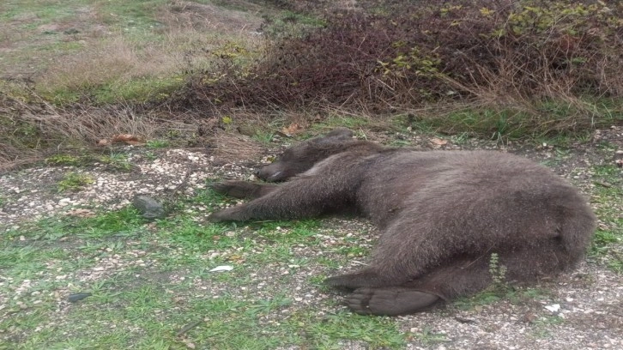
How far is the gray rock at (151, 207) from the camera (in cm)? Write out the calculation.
Endpoints: (133, 197), (164, 216)
Actual size ≈ 26.1 cm
Apparent size = √((164 - 133)² + (216 - 197)²) = 36 px
Focal length ≈ 630 px
Distance = focal length · actual size / apparent size = 630 · 26.1 / 36 = 456.8 cm
